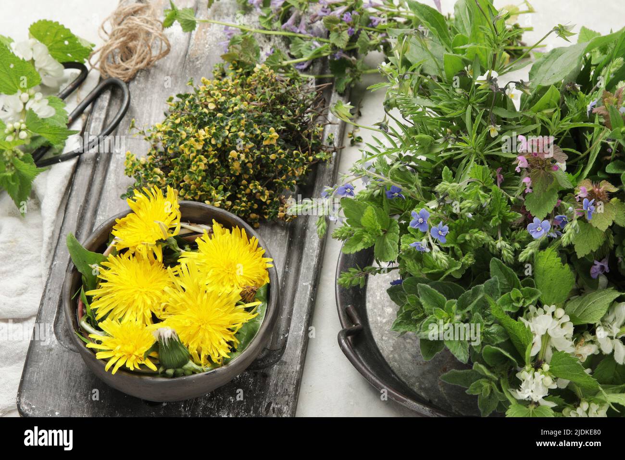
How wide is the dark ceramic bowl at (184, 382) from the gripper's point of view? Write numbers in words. Eleven centimetres.
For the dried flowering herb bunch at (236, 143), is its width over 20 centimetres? No.
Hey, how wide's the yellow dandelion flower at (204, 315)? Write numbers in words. Five centimetres.
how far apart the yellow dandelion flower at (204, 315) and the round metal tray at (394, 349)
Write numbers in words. Thirteen centimetres.
